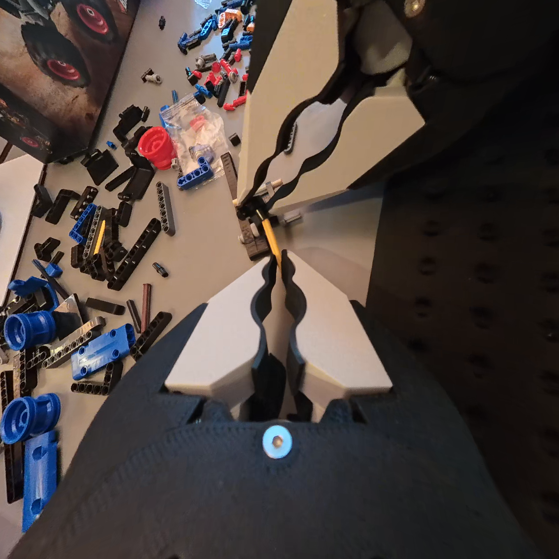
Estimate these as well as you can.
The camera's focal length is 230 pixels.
Q: How far does the camera sit from the yellow axle @ column 270, row 236 (millimeters)?
A: 149
Q: Is distance camera to the grey table @ column 196, row 242 smaller than 300 mm? Return a boolean.
A: True
Q: At what distance from the camera does the red wheel hub @ column 155, row 146 appear (millimeters)?
A: 218
Q: What depth does the camera see the spot at column 91, row 134 at (millimeters)?
A: 278
